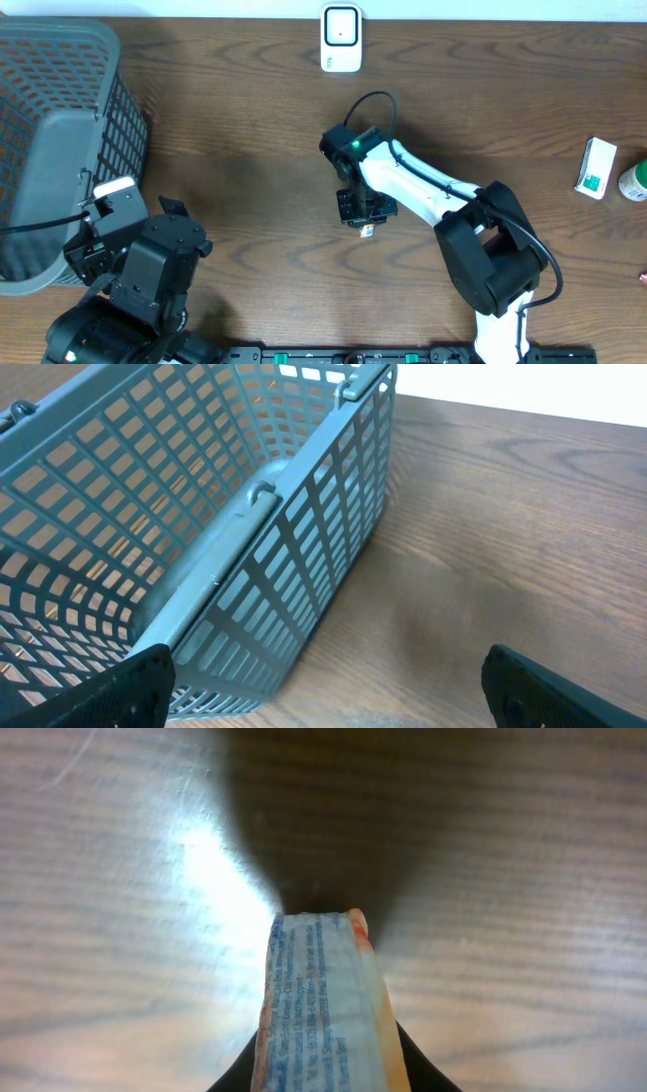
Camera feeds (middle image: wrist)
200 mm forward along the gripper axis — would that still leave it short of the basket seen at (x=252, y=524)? No.
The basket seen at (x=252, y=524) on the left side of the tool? Yes.
